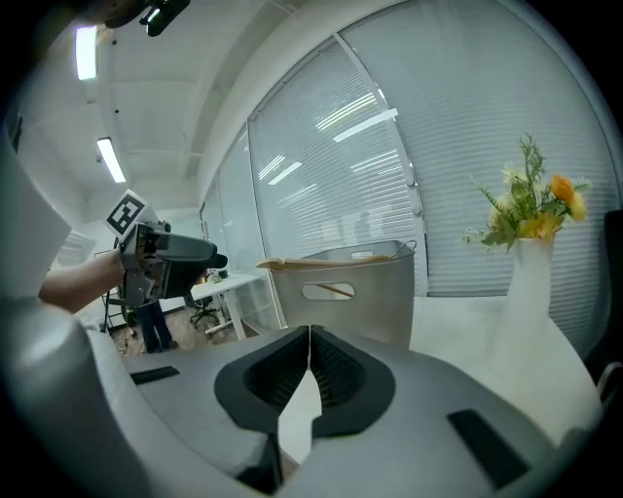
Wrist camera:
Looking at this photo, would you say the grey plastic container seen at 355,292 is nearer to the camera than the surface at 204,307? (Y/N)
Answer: Y
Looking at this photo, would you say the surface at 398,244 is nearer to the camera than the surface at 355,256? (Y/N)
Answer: Y
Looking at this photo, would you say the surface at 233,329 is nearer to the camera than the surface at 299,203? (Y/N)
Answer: N
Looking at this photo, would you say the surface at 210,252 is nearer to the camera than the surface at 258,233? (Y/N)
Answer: Y
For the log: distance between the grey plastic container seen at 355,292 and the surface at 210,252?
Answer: about 200 millimetres
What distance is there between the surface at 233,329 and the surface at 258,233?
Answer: about 1601 millimetres
